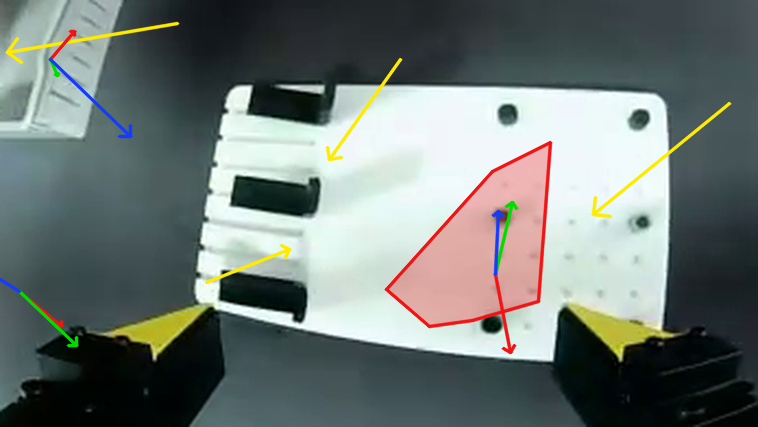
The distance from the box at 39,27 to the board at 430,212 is 562 millimetres.
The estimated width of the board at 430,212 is 160 millimetres.
